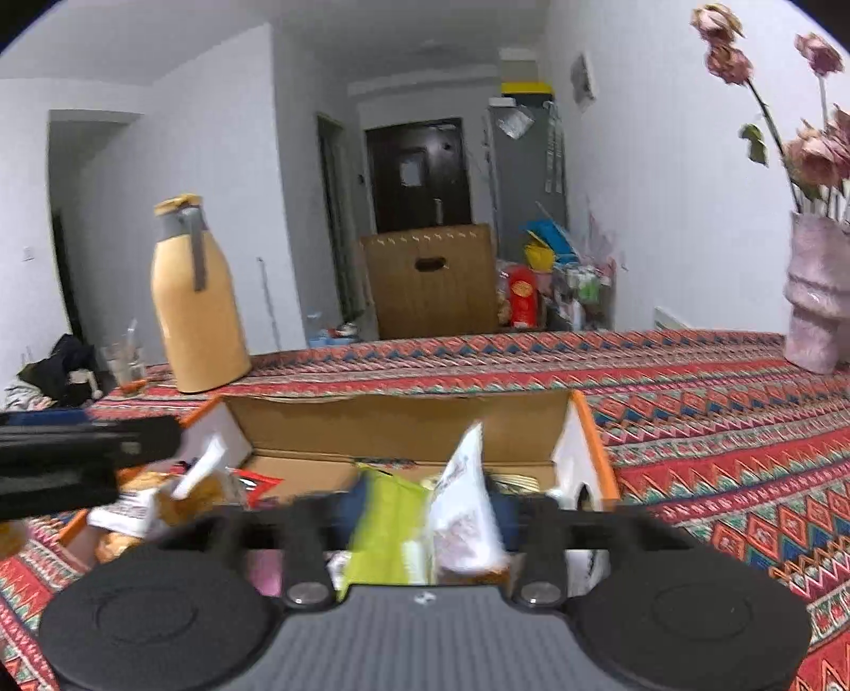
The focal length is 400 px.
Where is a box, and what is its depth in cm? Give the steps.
Position in the image: (432, 279)
Edge pixels: (370, 285), (495, 278)
Span in the image = √((495 − 370)² + (285 − 278)²) = 125 px
Physical span ≈ 37.2 cm
Depth = focal length × physical span / span in the image = 400 × 37.2 / 125 = 119.0 cm
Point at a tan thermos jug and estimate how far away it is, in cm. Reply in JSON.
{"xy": [190, 274], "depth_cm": 49.2}
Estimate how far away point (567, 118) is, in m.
2.125
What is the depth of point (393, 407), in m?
0.320
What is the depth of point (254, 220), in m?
2.489
